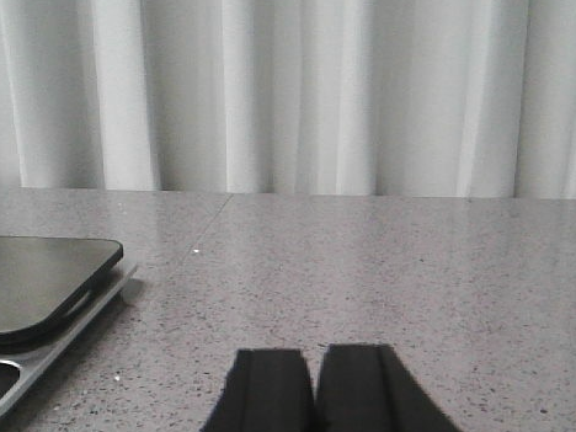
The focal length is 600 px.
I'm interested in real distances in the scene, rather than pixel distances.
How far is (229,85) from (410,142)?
220 millimetres

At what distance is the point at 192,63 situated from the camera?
0.718 metres

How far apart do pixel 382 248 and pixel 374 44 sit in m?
0.255

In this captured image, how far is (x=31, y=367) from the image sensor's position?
304 mm

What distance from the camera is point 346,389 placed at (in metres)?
0.093

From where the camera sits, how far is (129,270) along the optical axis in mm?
434

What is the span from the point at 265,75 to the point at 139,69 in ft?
0.464

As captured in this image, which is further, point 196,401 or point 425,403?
point 196,401

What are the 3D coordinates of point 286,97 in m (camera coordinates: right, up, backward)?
(-0.002, 0.138, -0.712)

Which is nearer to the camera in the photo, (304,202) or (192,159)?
(304,202)

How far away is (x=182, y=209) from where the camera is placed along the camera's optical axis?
2.160 ft

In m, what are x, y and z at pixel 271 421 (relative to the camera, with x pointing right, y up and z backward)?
(-0.002, -0.028, -0.083)

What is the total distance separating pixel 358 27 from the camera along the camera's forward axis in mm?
661

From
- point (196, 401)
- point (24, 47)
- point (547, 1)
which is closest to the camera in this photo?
point (196, 401)

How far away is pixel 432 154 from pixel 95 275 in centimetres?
45.3

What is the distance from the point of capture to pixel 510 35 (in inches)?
25.41

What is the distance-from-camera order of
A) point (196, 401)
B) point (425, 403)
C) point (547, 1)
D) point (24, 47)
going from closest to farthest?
point (425, 403), point (196, 401), point (547, 1), point (24, 47)

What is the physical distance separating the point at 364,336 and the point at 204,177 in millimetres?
421

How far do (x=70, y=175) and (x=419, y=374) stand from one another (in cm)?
56.4

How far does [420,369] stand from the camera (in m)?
0.342

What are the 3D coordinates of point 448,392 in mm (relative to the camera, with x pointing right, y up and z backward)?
(86, -94, -322)

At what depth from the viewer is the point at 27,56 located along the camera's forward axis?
0.701 meters
